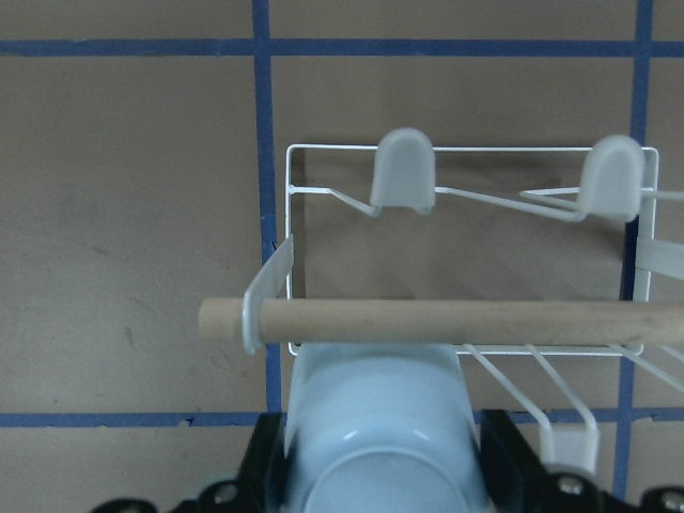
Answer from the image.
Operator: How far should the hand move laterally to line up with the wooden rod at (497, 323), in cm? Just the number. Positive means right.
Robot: +3.5
